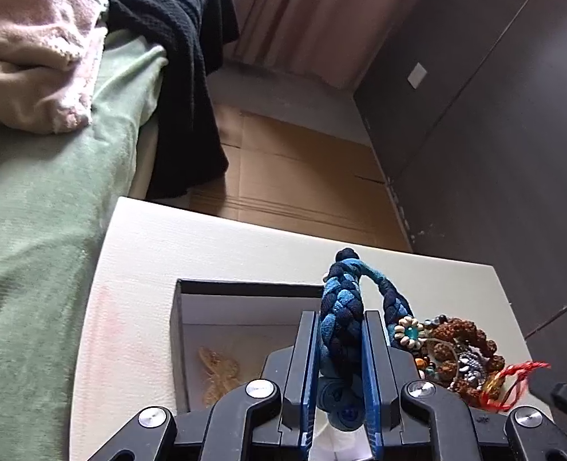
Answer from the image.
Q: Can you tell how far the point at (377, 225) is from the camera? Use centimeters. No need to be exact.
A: Looks like 106 centimeters.
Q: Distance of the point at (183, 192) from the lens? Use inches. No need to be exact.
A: It's 34 inches away.
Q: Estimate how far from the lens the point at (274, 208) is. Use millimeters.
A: It's roughly 956 millimeters from the lens.
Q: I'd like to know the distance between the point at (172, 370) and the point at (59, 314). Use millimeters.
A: 89 millimeters or so.
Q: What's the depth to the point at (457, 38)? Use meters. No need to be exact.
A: The point at (457, 38) sits about 0.95 meters away.
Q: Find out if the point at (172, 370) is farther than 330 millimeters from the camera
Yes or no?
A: no
